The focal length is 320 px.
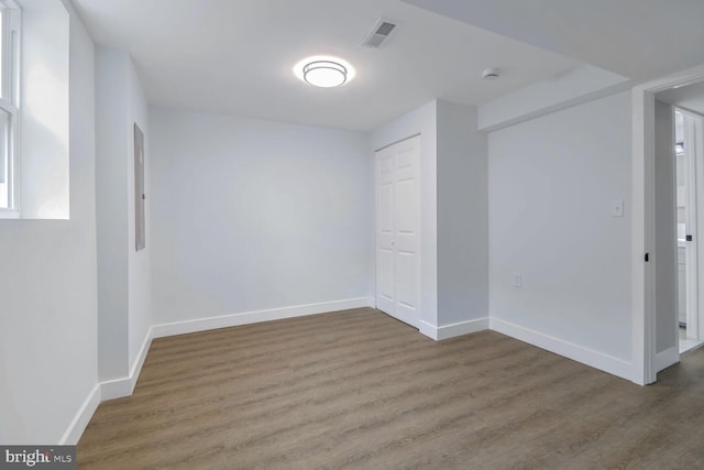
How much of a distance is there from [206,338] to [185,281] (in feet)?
2.23

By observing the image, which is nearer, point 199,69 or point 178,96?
point 199,69

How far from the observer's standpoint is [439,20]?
1915mm

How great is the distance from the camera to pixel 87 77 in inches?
79.2

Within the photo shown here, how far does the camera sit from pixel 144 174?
9.90 feet

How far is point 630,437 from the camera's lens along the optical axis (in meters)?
1.76

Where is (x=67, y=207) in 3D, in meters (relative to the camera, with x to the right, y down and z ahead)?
(-1.51, -0.15, 1.68)

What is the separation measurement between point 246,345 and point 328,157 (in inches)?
98.4

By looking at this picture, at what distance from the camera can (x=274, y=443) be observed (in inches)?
68.7

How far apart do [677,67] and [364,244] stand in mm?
3351

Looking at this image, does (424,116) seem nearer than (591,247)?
No

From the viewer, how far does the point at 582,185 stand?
8.90ft

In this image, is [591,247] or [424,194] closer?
[591,247]

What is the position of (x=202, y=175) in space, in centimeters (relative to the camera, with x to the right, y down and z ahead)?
(-169, -67, 357)

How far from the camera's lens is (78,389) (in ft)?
5.91

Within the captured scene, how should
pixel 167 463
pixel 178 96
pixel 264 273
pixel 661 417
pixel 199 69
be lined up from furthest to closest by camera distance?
pixel 264 273 > pixel 178 96 > pixel 199 69 > pixel 661 417 > pixel 167 463

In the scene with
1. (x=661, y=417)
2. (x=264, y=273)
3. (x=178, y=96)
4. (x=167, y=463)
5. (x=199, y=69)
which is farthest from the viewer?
(x=264, y=273)

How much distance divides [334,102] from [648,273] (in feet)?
9.99

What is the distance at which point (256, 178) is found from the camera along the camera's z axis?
12.6 ft

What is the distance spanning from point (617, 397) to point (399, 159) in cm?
294

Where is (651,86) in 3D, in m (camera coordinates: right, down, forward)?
(2.14, -1.06, 2.25)

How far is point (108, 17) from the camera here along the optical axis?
6.20 feet

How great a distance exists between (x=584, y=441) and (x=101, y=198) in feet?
10.9
